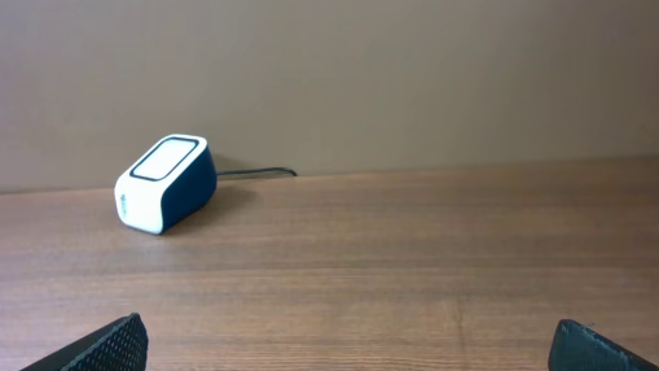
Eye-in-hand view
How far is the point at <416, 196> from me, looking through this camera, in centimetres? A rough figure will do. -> roughly 54 cm
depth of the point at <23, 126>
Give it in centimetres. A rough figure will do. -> roughly 66 cm
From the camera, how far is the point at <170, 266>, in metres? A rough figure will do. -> roughly 0.46 m
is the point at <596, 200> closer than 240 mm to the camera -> no
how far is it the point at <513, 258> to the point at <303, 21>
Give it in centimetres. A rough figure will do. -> roughly 38 cm
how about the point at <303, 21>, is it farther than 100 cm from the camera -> no
